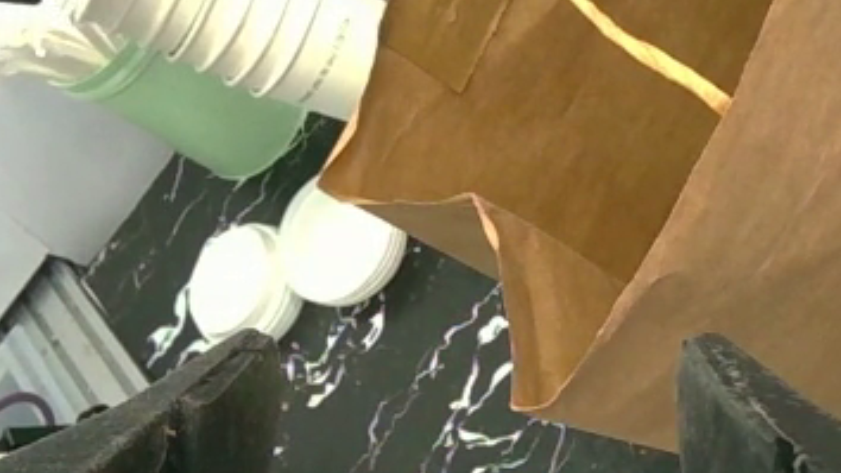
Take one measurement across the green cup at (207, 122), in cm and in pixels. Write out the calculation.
True size: about 15.1 cm
Opposite edges: (89, 76), (282, 151)
Size in the image = sqrt((282 - 89)^2 + (151 - 76)^2) = 207 px
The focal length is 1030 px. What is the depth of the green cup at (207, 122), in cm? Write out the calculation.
Depth = focal length * true size / size in the image = 1030 * 15.1 / 207 = 75.1 cm
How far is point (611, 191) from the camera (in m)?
0.41
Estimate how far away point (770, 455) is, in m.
0.10
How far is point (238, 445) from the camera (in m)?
0.13
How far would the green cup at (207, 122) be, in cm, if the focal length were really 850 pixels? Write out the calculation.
Depth = focal length * true size / size in the image = 850 * 15.1 / 207 = 62.0 cm
